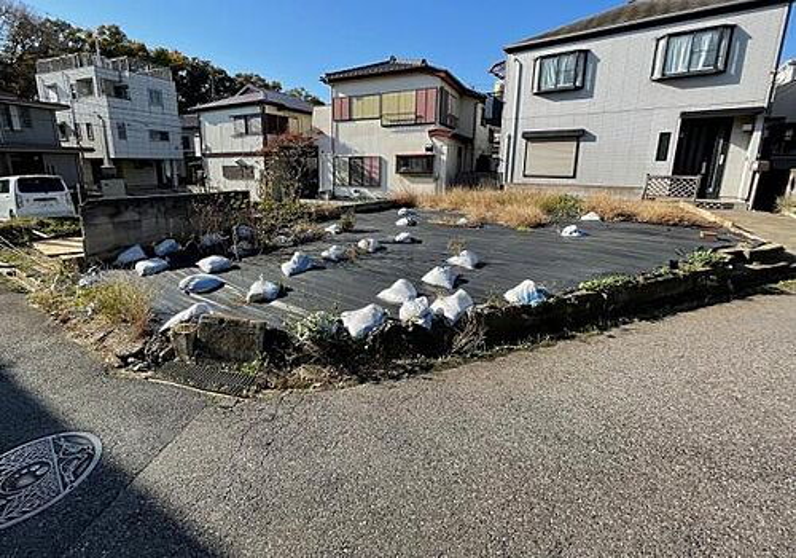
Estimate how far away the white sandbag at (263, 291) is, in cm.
433.6
